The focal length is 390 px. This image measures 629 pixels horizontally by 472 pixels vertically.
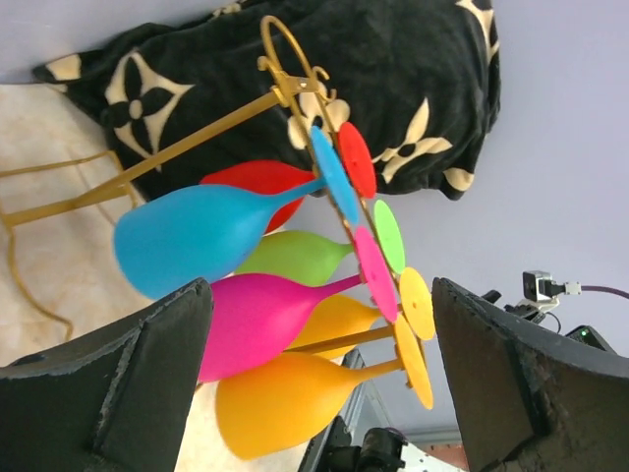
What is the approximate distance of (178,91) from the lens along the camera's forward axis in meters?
0.490

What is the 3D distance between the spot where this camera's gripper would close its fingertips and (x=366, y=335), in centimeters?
22.6

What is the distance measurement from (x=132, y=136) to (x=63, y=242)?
159 mm

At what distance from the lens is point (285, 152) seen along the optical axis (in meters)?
0.547

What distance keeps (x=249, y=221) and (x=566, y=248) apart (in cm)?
72.6

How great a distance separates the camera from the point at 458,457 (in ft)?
3.278

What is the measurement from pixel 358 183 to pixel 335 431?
630 millimetres

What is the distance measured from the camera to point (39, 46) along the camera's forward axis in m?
0.419

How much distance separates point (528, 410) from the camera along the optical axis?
79 millimetres

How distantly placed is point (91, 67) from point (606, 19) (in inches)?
30.22

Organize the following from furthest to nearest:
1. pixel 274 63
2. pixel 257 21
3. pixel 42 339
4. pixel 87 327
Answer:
pixel 257 21 > pixel 87 327 > pixel 42 339 > pixel 274 63

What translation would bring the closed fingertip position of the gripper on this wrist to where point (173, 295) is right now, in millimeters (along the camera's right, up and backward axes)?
(-47, 1, 28)

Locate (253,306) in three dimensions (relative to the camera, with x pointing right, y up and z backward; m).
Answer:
(-0.051, -0.053, -0.294)

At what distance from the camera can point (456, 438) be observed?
1.008 metres

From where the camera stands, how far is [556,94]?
66.8cm

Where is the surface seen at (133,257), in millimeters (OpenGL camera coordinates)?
(-137, -15, -280)

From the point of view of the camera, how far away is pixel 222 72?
50.0 cm

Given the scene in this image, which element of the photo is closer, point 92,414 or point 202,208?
point 92,414

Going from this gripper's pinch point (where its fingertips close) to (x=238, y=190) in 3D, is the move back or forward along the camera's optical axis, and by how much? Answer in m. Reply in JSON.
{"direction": "forward", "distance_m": 0.142}

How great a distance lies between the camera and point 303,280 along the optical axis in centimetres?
38.8

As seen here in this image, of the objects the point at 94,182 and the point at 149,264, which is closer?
the point at 149,264

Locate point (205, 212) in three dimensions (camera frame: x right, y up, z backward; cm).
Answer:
(-8.1, 1.7, -27.3)

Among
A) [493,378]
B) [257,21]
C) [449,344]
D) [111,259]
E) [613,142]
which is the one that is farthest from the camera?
[613,142]

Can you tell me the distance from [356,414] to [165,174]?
69.4 cm

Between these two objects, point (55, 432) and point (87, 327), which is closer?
point (55, 432)

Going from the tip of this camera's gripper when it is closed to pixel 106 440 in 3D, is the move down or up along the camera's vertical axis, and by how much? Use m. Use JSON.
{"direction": "down", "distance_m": 0.022}

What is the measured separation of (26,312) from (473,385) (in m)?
0.435
